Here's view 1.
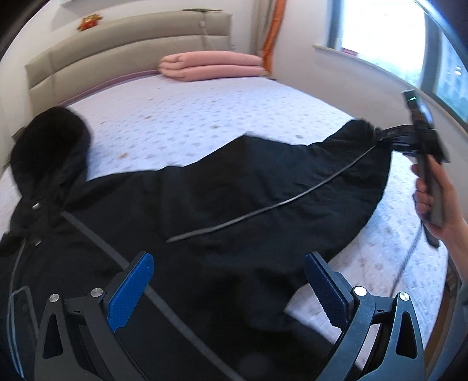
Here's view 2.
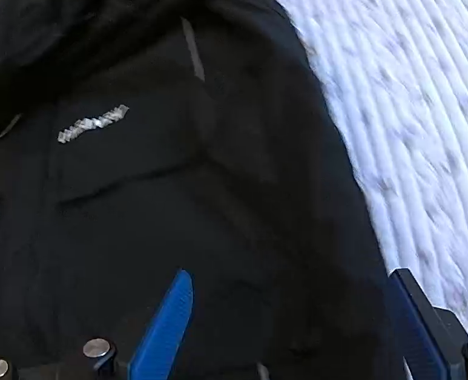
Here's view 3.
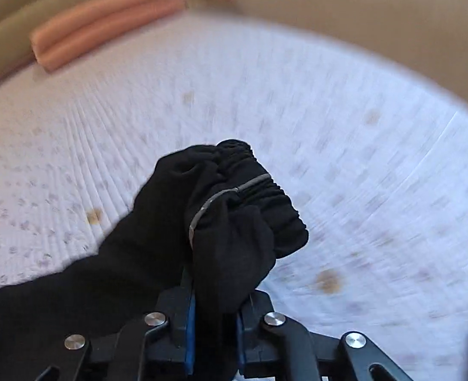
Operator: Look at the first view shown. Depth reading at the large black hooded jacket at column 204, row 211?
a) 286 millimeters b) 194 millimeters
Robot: b
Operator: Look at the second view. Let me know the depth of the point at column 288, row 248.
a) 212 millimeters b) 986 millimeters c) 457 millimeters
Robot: a
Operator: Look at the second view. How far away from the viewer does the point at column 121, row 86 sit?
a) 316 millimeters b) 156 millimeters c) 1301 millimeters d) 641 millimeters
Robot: a
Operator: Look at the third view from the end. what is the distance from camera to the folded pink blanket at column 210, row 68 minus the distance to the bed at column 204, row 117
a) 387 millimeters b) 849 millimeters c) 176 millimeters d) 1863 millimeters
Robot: a
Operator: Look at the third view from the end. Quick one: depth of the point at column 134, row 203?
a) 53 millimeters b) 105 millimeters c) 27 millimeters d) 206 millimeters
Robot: d
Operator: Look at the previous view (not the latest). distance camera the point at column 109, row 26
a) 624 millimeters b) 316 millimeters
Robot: b
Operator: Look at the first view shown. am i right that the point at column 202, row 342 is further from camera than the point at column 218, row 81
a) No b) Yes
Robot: a
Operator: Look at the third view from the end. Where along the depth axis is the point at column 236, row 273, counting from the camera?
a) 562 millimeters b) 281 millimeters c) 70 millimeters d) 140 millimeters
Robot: d
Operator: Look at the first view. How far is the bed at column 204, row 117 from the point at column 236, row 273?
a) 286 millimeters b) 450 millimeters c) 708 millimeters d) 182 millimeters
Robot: b
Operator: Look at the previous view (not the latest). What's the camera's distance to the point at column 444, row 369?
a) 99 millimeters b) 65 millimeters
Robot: b
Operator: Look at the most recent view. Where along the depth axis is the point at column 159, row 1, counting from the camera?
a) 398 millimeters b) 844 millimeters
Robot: b
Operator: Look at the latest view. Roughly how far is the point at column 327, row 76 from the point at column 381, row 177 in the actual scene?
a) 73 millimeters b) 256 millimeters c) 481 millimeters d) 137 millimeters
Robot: b
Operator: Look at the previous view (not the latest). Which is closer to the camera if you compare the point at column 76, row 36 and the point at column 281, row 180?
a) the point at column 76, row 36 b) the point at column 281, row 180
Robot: b
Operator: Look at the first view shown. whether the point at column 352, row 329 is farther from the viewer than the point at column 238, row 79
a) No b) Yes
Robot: a
